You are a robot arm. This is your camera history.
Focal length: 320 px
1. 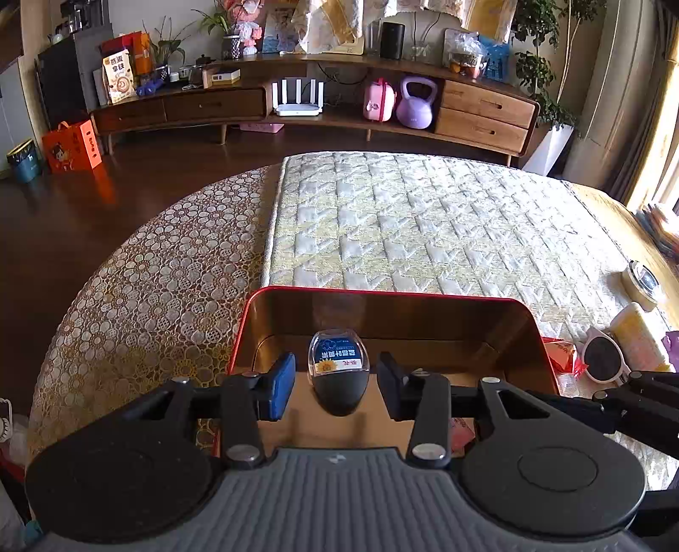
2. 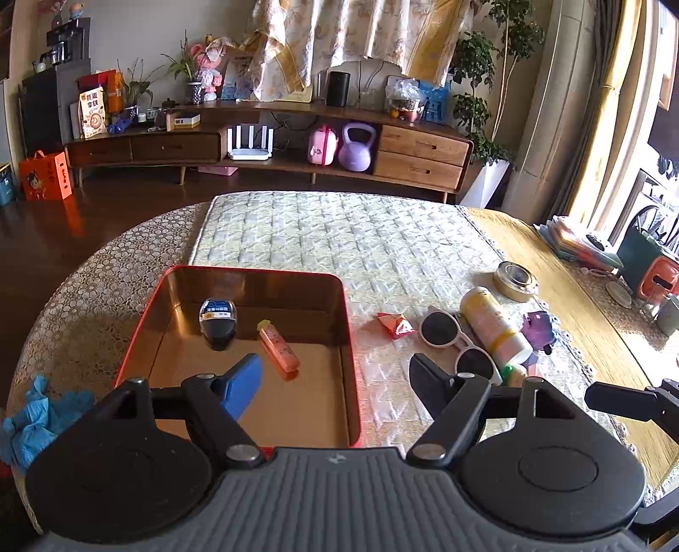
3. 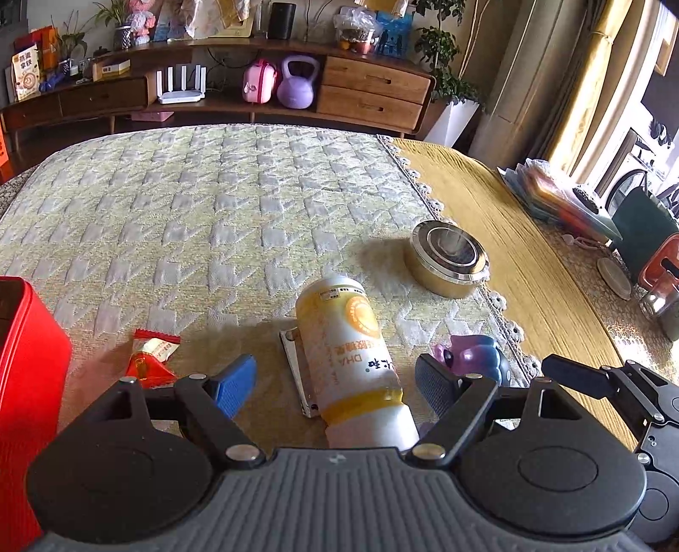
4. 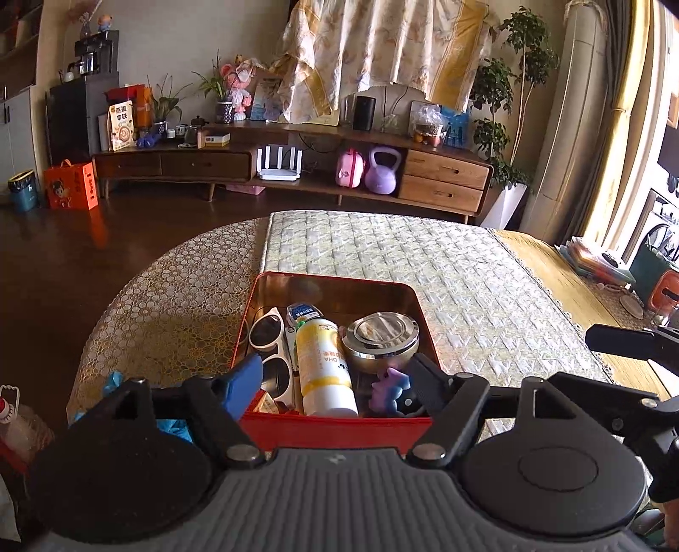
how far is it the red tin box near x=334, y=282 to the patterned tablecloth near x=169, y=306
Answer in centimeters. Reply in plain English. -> The Euclidean distance from the red tin box near x=334, y=282 to the patterned tablecloth near x=169, y=306 measures 22.2 centimetres.
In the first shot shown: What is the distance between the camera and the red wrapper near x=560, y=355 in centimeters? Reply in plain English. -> Seen from the camera, the red wrapper near x=560, y=355 lies at a depth of 21.1 centimetres.
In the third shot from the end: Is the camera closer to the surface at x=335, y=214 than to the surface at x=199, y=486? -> No
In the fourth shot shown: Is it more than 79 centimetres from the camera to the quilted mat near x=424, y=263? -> No
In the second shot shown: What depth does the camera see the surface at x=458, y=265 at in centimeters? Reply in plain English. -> The distance between the lens and the surface at x=458, y=265 is 48.3 centimetres.
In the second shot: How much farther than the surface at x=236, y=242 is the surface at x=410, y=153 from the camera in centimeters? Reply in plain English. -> The difference in camera distance, the surface at x=410, y=153 minus the surface at x=236, y=242, is 111.7 centimetres.
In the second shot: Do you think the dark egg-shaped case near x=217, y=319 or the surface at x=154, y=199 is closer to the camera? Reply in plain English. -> Checking the dark egg-shaped case near x=217, y=319 against the surface at x=154, y=199, the one with less depth is the dark egg-shaped case near x=217, y=319.
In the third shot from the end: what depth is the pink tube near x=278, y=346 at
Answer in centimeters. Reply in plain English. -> The distance from the camera to the pink tube near x=278, y=346 is 29.1 centimetres.
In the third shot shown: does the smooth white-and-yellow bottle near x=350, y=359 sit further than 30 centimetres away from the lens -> No
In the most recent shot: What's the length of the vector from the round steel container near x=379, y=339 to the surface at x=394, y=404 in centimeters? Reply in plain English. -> The real-world distance between the round steel container near x=379, y=339 and the surface at x=394, y=404 is approximately 6.5 centimetres.
